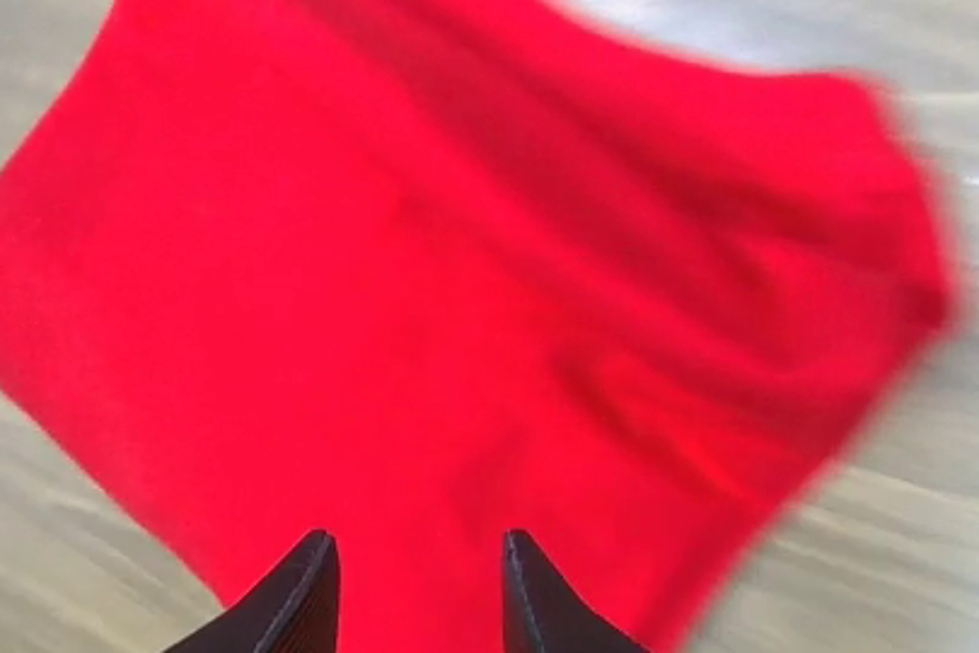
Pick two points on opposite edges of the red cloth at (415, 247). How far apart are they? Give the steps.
Real span ≈ 23.7 cm
Opposite edges: (117, 0), (758, 531)
Span in the image = √((758 - 117)² + (531 - 0)²) = 832 px
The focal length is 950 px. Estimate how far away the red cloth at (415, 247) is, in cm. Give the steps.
Depth = focal length × real span / span in the image = 950 × 23.7 / 832 = 27.1 cm
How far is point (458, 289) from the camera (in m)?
0.26
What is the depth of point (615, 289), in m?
0.23
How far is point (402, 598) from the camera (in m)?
0.27
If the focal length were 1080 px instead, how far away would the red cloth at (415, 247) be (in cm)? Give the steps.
Depth = focal length × real span / span in the image = 1080 × 23.7 / 832 = 30.8 cm
